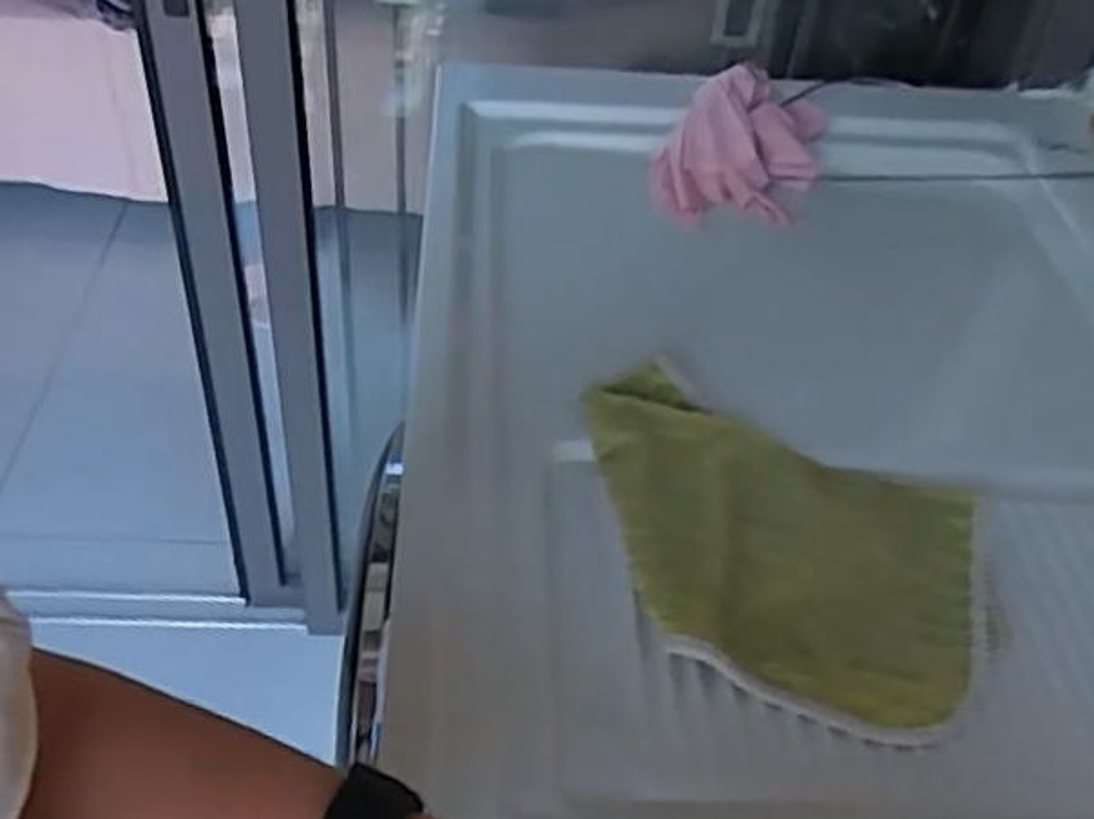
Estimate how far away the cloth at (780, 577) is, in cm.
60.6
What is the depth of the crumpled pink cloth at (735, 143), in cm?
91.9
